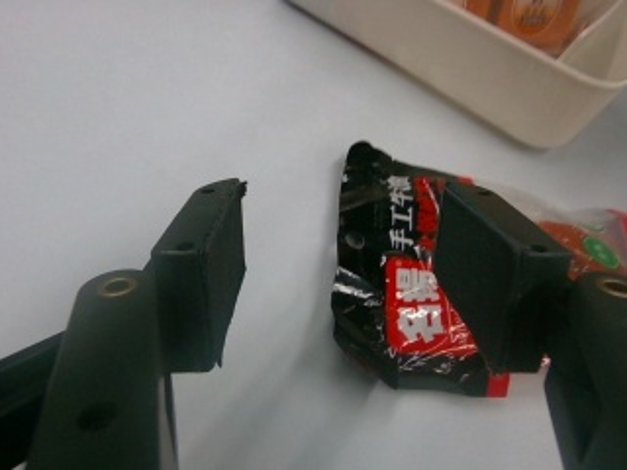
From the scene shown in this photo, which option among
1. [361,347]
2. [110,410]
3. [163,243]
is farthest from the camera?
[361,347]

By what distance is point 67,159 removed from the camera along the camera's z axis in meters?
0.181

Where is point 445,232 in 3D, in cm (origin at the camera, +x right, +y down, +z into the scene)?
(3.3, -0.1, 10.5)

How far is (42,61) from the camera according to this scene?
21.2 centimetres

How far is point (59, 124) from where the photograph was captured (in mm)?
191

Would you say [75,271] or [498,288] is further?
[75,271]

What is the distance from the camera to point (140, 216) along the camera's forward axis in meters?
0.172

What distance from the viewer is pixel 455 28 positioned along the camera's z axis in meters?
0.219

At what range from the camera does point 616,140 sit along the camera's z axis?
0.895ft

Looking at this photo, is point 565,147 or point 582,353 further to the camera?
point 565,147

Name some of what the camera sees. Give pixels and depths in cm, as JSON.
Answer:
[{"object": "packet", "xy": [398, 294], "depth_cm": 16.5}]

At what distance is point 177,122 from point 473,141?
0.528 feet

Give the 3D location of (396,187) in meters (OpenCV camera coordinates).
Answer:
(0.039, -0.023, 0.200)

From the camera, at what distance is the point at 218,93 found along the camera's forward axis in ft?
0.734

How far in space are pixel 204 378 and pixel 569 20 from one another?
30.4 cm

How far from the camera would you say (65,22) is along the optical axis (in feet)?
0.764

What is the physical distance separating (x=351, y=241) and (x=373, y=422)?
6.9 centimetres

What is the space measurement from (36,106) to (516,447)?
24.4 cm
